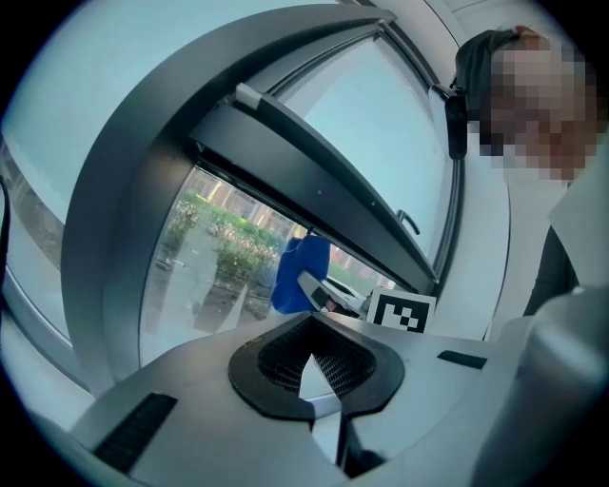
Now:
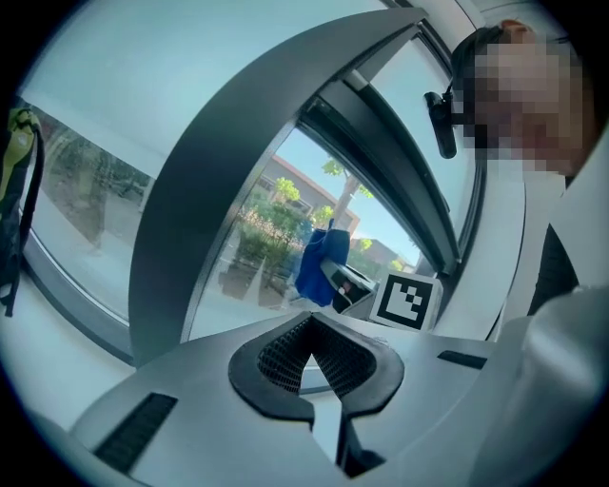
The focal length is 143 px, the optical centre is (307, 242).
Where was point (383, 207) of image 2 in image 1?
hidden
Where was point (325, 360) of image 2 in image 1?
on the gripper
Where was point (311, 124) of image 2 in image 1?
[197, 162]
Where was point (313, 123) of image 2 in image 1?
[198, 161]
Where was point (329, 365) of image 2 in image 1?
on the gripper
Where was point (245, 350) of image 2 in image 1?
on the gripper
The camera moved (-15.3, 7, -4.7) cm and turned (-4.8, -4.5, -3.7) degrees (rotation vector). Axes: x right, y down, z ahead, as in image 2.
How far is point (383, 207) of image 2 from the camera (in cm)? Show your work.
In image 1: hidden, so can't triangulate
Depth ≈ 36.7 cm
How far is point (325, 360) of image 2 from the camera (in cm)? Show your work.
In image 1: it moves with the camera, so can't triangulate
Depth ≈ 8.3 cm
